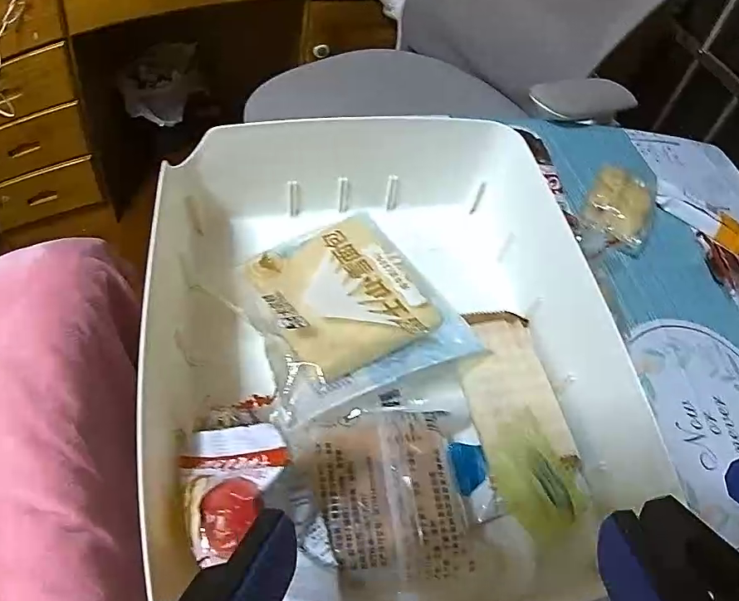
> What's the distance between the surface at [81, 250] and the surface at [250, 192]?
0.302 m or so.
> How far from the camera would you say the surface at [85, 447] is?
Around 0.424 m.
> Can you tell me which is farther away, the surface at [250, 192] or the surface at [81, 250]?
It's the surface at [81, 250].
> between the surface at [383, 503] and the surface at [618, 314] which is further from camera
The surface at [618, 314].
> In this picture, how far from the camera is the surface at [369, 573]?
0.215 m.
